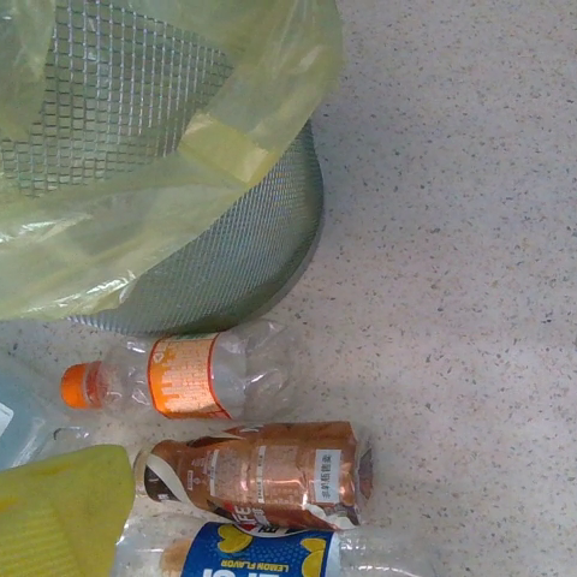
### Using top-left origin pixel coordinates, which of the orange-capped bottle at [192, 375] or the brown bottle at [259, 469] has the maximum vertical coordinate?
the brown bottle

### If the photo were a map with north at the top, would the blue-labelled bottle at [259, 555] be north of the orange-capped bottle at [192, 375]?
no

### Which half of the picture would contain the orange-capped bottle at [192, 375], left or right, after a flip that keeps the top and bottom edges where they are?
right

